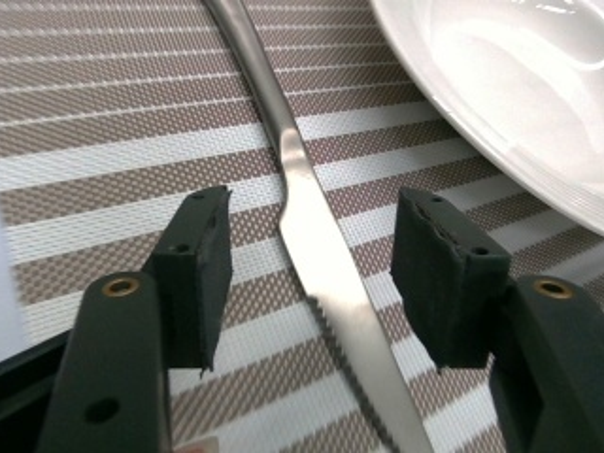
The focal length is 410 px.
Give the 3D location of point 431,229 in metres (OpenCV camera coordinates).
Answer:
(0.027, 0.001, 0.086)

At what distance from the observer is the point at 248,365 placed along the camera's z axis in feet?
0.368

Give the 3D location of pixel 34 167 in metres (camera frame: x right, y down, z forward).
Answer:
(-0.078, -0.017, 0.117)

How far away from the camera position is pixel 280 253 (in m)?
0.131

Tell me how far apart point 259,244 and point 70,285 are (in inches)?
2.14

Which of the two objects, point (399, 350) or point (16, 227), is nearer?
point (16, 227)

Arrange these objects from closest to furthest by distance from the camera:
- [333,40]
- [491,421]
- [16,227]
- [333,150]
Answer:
[16,227]
[491,421]
[333,150]
[333,40]

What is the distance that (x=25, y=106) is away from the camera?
124mm

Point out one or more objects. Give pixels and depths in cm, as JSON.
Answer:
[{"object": "striped placemat", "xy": [104, 114], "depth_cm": 13.2}, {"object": "white plate", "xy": [548, 121], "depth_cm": 20.7}, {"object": "steel knife", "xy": [323, 248], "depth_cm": 13.6}]

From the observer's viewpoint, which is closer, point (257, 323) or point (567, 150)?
point (257, 323)

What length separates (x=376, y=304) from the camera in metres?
0.134

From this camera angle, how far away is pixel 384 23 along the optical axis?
0.475 feet

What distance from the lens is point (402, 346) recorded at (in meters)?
0.130

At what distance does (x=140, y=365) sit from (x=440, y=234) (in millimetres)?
60

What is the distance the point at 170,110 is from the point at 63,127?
0.114 ft

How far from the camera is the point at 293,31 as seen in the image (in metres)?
0.183

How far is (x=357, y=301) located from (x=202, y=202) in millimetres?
62

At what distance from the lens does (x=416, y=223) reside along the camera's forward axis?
0.305ft
